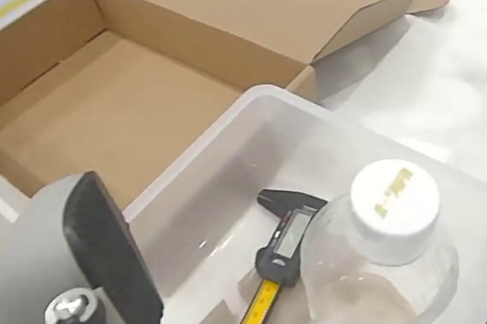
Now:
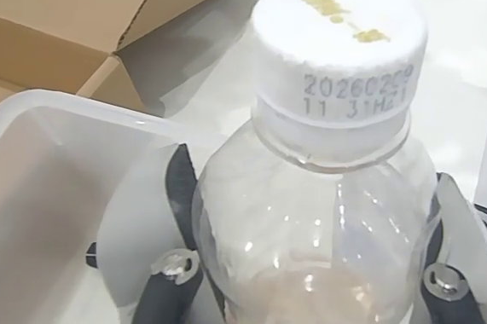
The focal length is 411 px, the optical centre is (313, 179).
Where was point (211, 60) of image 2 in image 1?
[355, 78]
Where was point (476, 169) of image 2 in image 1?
out of view
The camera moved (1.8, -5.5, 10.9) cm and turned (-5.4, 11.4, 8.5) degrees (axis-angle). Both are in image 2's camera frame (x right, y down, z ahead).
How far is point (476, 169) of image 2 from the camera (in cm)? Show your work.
Match in image 1: out of view, so can't triangulate
Estimated depth ≈ 26.8 cm
